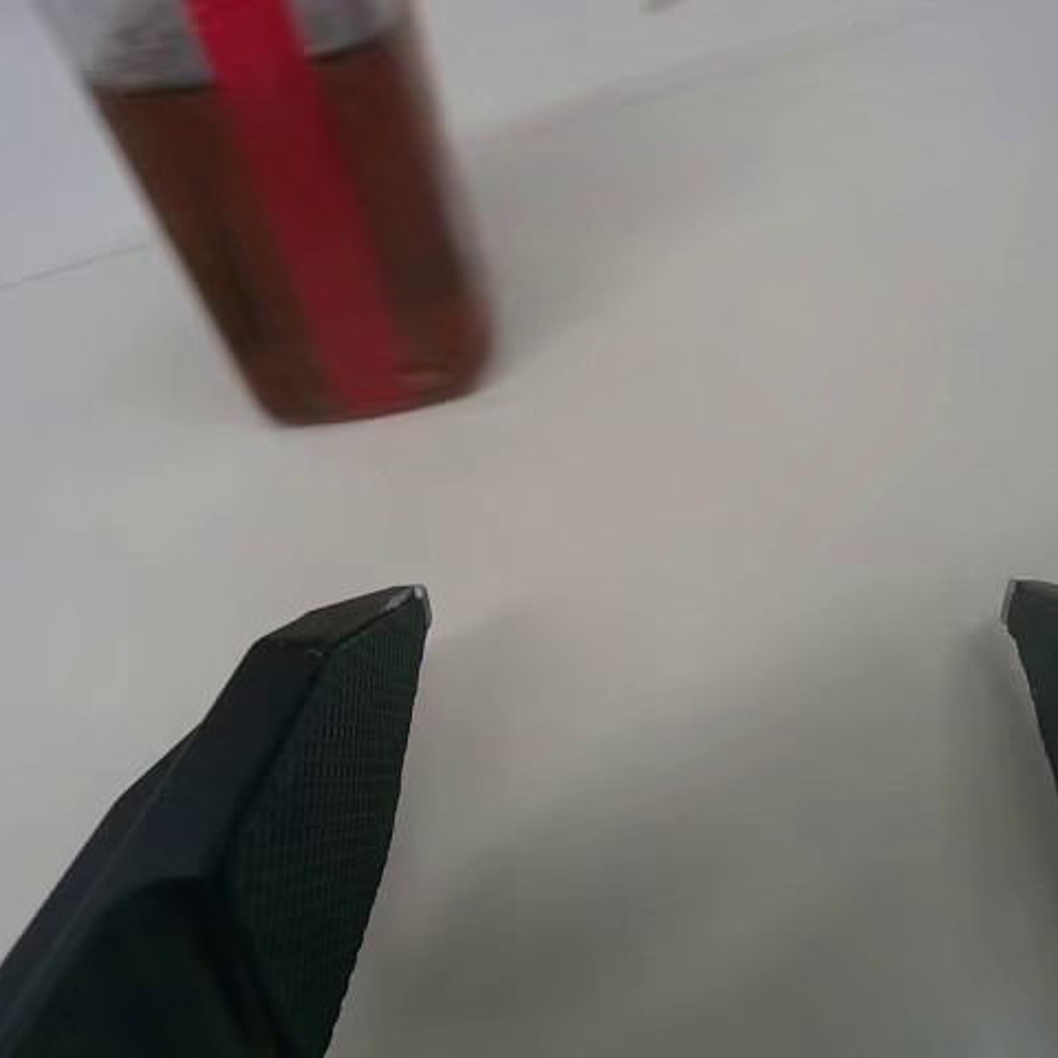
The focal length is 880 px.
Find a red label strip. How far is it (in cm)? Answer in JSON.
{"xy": [252, 45], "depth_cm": 10.6}
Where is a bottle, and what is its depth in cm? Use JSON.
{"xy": [272, 122], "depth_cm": 11.2}
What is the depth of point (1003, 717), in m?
0.10
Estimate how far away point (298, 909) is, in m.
0.07
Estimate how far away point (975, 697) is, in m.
0.10
